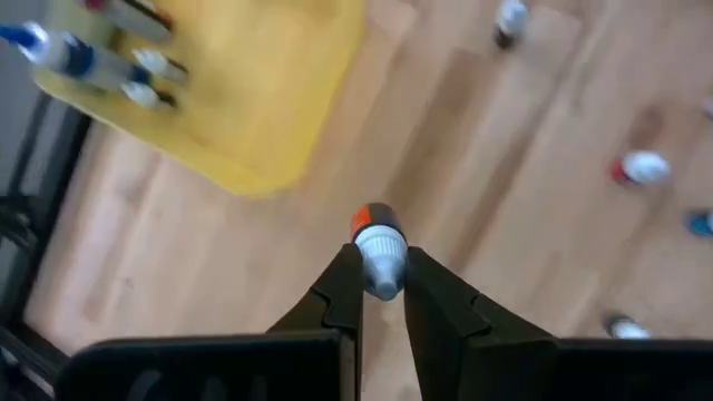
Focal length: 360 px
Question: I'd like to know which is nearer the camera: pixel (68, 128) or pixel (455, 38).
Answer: pixel (455, 38)

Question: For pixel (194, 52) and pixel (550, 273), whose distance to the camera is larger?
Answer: pixel (194, 52)

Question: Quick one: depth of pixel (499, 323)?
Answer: around 0.063m

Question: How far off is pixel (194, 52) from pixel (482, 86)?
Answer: around 0.272m

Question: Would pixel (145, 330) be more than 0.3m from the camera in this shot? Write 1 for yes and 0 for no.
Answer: 1

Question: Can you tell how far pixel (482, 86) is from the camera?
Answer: around 0.284m

